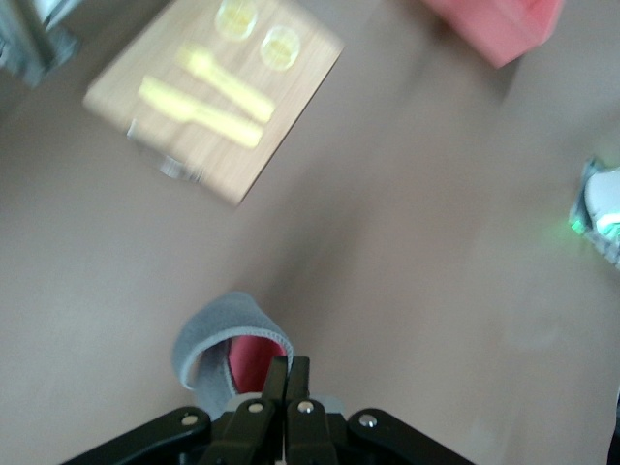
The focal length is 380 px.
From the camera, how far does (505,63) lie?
83.8 cm

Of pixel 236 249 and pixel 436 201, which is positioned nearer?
pixel 236 249

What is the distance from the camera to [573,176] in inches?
34.48

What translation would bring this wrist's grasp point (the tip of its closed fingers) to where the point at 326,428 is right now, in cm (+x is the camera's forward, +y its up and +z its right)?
(-5.6, 0.7, 1.4)

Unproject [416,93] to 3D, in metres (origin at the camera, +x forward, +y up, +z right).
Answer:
(0.732, 0.280, 0.202)

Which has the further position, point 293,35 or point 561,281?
point 561,281

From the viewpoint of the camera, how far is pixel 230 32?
0.57 metres

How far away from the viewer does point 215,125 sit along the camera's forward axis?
0.55 meters

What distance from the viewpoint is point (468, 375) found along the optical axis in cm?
65.6

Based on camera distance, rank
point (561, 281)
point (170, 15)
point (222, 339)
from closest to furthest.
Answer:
point (222, 339)
point (170, 15)
point (561, 281)

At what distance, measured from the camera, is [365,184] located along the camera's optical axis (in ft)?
2.13

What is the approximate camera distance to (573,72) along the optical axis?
0.95 metres

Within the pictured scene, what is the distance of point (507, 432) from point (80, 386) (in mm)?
685

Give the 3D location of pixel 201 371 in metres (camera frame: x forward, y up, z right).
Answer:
(0.218, -0.078, -0.065)

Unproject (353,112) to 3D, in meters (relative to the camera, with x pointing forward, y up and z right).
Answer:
(0.667, 0.220, 0.071)

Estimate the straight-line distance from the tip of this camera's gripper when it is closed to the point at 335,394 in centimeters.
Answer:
43.5

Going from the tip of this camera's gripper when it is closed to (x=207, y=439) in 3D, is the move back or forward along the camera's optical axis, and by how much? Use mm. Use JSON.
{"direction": "back", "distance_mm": 56}

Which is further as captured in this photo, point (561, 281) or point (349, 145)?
point (561, 281)

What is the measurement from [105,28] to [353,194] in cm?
44.3

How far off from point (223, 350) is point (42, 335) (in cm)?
36.8

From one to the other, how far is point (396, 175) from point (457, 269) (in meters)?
0.21

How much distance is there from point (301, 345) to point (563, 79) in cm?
92.9

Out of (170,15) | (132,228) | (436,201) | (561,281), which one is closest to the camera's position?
(132,228)

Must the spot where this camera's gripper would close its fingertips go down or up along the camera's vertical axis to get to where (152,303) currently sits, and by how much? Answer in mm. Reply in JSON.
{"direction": "down", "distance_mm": 26}

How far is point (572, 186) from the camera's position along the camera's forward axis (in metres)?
0.87

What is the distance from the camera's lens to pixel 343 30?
0.69 m

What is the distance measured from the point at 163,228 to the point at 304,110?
0.978 feet
